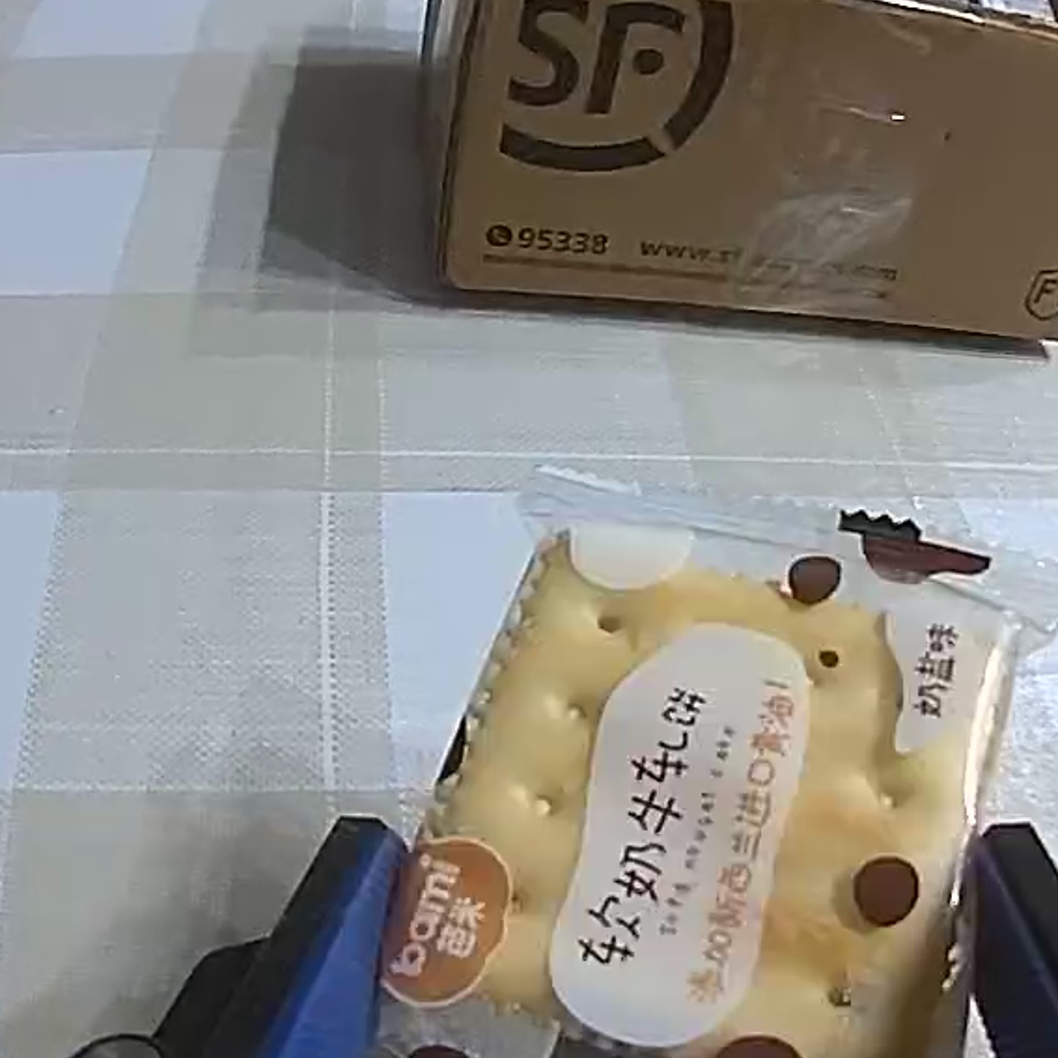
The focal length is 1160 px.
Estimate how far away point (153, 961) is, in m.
0.170
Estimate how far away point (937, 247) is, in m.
0.306
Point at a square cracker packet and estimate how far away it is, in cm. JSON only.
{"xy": [670, 937], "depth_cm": 10.4}
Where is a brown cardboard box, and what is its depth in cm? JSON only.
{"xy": [639, 120], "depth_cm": 26.2}
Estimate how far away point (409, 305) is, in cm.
29.3
